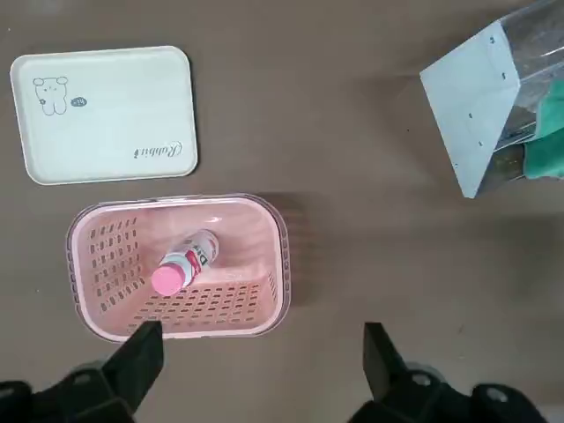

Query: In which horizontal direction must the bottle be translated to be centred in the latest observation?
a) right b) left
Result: a
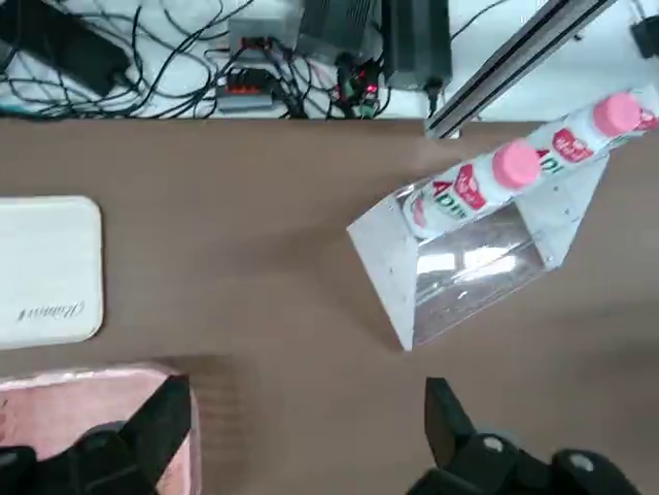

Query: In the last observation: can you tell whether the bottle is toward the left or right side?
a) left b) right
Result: b
